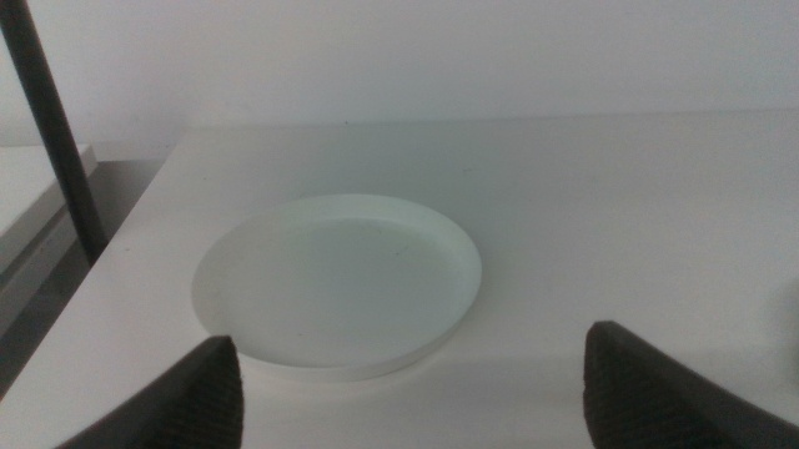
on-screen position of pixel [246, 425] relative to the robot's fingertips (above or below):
below
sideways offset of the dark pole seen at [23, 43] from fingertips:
0.259 meters left
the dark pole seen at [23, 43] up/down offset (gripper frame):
0.044 meters up
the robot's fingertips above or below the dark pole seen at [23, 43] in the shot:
below
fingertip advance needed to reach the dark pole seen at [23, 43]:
0.308 meters
